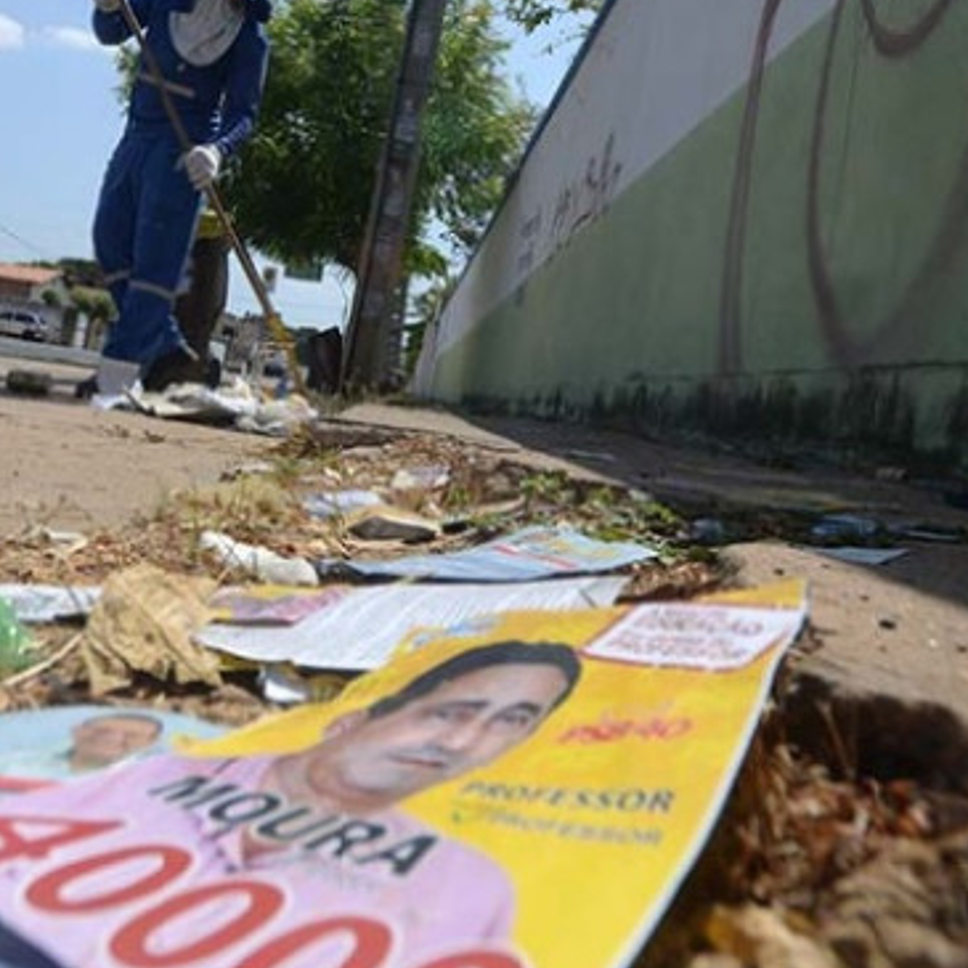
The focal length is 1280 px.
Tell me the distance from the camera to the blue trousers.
4.38 m
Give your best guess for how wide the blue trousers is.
0.33 m
